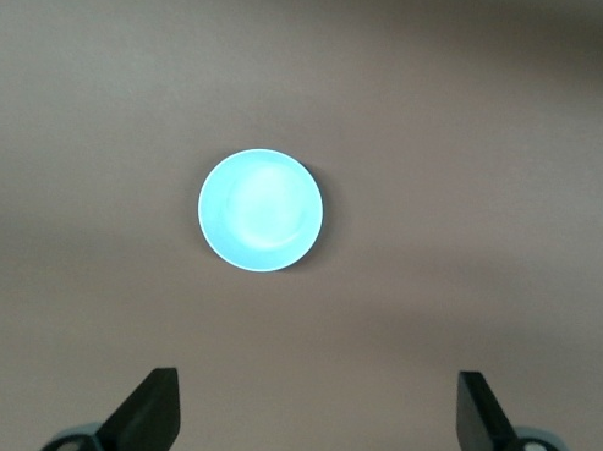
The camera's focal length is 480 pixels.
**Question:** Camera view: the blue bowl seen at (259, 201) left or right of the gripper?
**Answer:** The blue bowl seen at (259, 201)? left.

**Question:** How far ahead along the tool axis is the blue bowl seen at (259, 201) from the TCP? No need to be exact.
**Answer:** 33 cm more.

